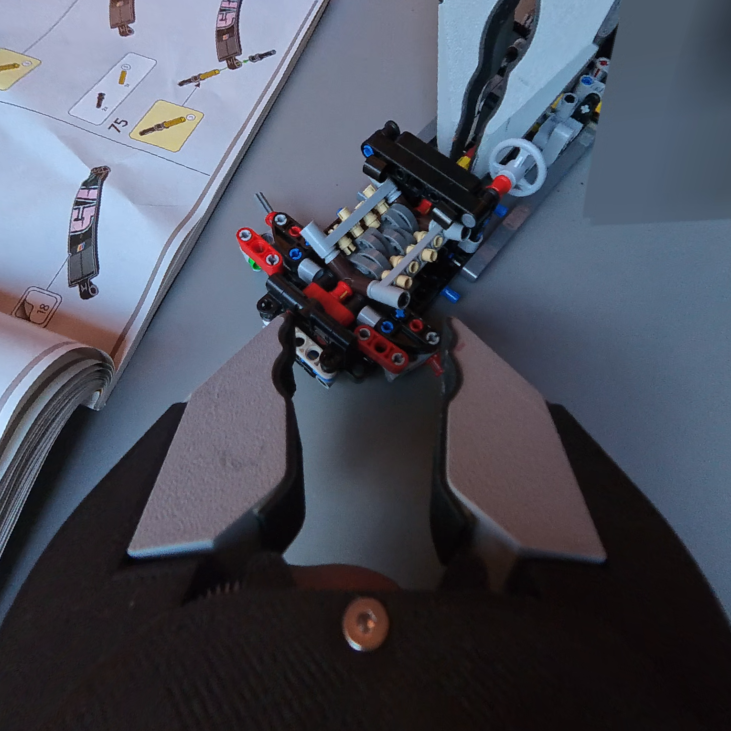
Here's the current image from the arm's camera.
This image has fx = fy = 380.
Does the point at (555,31) lie beyond 0.07 metres of the camera? Return a boolean. Answer: true
Does the open instruction booklet at (60,145) lie beyond 0.1 metres of the camera? Return a boolean. Answer: true
Does the grey table at (655,393) lie beyond 0.08 metres of the camera? Return a boolean. Answer: true
Does the brick-built car chassis at (372,254) lie beyond 0.23 metres of the camera? Return a boolean. Answer: false
Does the point at (467,342) lie beyond 0.3 metres of the camera? Return a boolean. Answer: false
Does the point at (347,282) lie beyond 0.07 metres of the camera? Return a boolean. Answer: true
